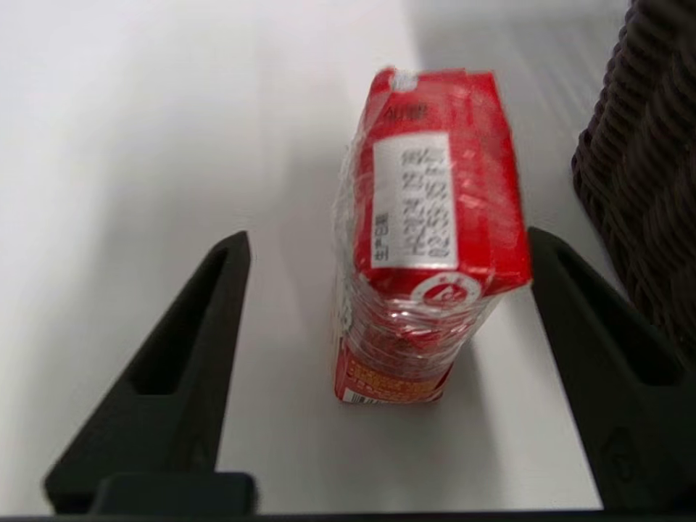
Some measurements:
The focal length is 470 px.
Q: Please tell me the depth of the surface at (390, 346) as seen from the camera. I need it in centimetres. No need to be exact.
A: Depth: 9 centimetres.
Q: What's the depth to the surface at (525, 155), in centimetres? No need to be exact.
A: Roughly 21 centimetres from the viewpoint.
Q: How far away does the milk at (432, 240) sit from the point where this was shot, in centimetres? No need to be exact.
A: 8 centimetres or so.
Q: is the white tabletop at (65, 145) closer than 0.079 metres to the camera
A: nope
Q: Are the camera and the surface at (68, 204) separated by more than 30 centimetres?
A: nope
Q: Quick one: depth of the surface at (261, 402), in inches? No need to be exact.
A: It's about 6 inches away.
